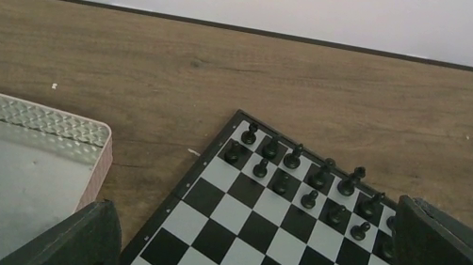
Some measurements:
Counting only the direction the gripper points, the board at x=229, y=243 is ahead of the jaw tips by 18 centimeters.
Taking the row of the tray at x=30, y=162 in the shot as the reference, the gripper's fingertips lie below it.
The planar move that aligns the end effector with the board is 2 centimeters to the left and 21 centimeters down.
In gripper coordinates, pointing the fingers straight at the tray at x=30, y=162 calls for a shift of 22 centimeters to the left and 15 centimeters down.
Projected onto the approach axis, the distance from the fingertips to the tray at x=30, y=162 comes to 22 centimeters.
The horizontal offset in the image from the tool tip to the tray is 22 centimeters to the left.
